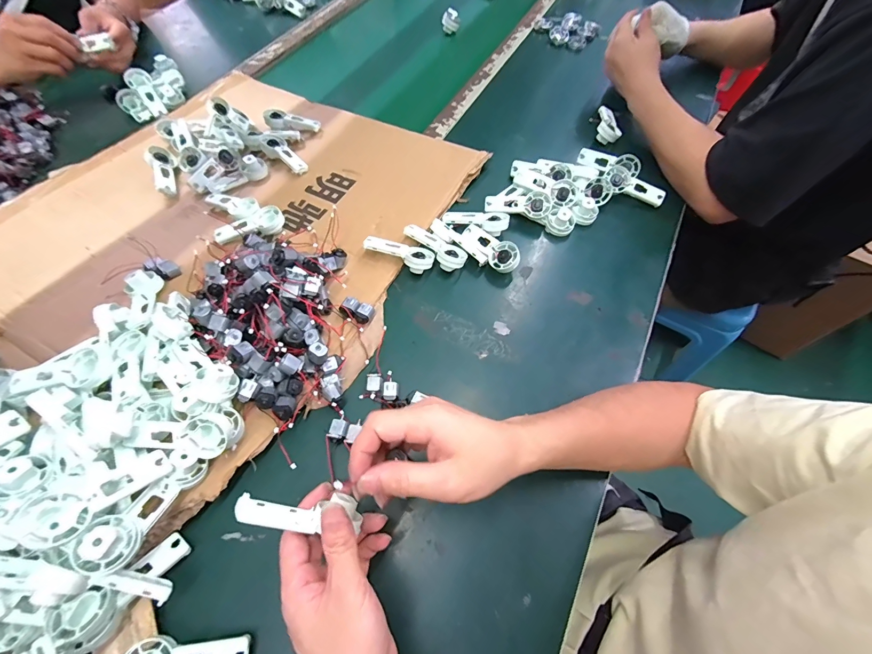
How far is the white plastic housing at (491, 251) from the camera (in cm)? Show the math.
Edge pixels: (461, 235), (519, 264)
Physical span ≈ 8.9 cm
Span in the image = √((519 - 461)² + (264 - 235)²) = 65 px
Focal length ≈ 370 px
Distance from the camera = focal length · physical span / span in the image = 370 · 8.9 / 65 = 50.7 cm
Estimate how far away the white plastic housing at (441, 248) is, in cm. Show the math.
Edge pixels: (403, 231), (465, 264)
Physical span ≈ 9.6 cm
Span in the image = √((465 - 403)² + (264 - 231)²) = 70 px
Distance from the camera = focal length · physical span / span in the image = 370 · 9.6 / 70 = 50.7 cm
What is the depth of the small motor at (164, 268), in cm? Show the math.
Edge pixels: (147, 259), (179, 276)
Physical span ≈ 4.7 cm
Span in the image = √((179 - 147)² + (276 - 259)²) = 36 px
Distance from the camera = focal length · physical span / span in the image = 370 · 4.7 / 36 = 48.3 cm
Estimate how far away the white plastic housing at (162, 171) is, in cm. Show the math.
Edge pixels: (154, 145), (173, 196)
Physical span ≈ 8.4 cm
Span in the image = √((173 - 154)² + (196 - 145)²) = 54 px
Distance from the camera = focal length · physical span / span in the image = 370 · 8.4 / 54 = 57.6 cm
